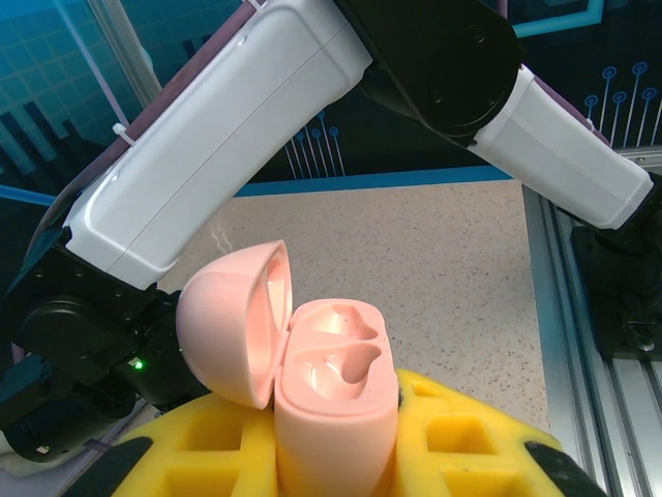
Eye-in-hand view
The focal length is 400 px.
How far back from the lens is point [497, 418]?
65 mm.
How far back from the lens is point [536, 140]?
269 mm.
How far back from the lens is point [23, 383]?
248 mm.
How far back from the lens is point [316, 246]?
641 mm.
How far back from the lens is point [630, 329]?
384 mm.
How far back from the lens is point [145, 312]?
261 mm.
